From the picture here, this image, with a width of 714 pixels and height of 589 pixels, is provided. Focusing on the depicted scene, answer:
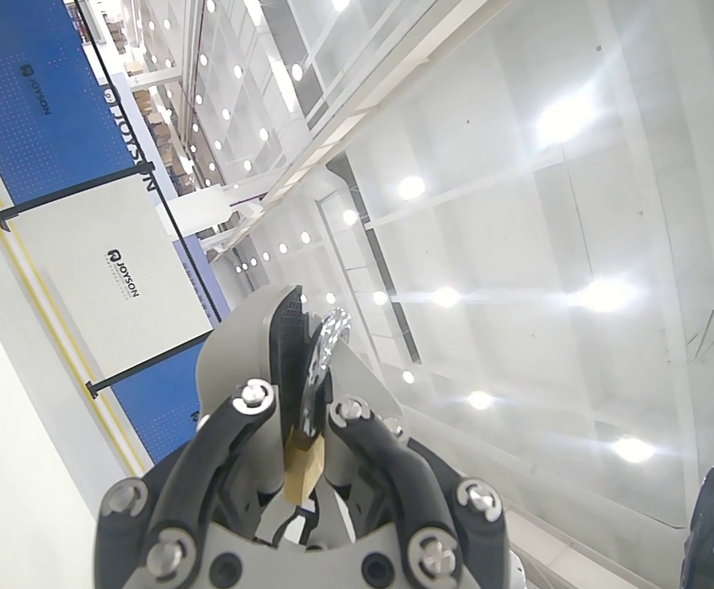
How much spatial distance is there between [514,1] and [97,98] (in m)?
4.786

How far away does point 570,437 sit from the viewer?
613.8 centimetres

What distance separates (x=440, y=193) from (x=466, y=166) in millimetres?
652

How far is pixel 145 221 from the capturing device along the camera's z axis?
2464 mm

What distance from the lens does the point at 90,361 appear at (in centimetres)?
231.3

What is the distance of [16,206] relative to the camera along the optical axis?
80.87 inches

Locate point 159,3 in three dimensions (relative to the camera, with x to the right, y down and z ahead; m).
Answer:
(-4.922, -7.363, 8.602)

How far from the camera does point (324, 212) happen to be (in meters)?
8.898

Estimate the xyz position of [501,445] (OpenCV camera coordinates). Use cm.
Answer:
(291.1, 304.5, 736.2)

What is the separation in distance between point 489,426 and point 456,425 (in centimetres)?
90.9

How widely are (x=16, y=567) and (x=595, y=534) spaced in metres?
8.643

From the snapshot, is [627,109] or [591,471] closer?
[627,109]

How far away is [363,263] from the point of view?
27.798ft

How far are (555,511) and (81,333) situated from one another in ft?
27.293

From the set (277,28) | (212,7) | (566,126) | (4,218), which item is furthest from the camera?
(212,7)

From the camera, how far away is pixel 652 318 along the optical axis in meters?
4.667

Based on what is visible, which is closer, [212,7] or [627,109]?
[627,109]

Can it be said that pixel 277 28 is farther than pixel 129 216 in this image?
Yes

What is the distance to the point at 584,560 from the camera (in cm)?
645.2

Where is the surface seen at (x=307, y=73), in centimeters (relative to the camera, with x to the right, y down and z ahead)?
(-98.8, -442.3, 734.7)

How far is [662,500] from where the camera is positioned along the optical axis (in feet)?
17.315

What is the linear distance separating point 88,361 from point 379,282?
6487mm

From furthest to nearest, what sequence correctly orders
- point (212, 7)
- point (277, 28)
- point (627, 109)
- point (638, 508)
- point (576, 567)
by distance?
1. point (212, 7)
2. point (277, 28)
3. point (576, 567)
4. point (638, 508)
5. point (627, 109)
